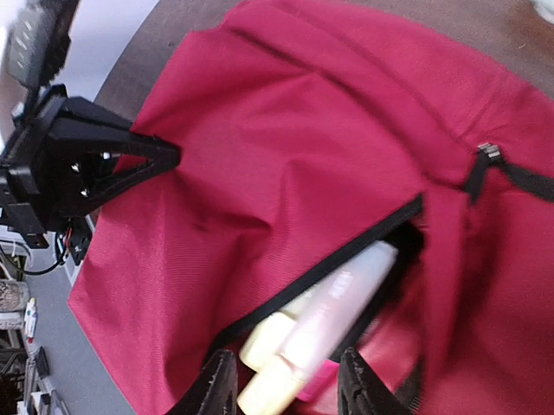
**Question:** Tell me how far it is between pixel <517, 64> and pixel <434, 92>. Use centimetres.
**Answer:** Somewhere around 13.5 centimetres.

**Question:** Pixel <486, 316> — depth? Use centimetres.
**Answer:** 10.9 centimetres.

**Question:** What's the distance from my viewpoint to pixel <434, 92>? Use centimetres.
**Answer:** 14.3 centimetres, roughly.

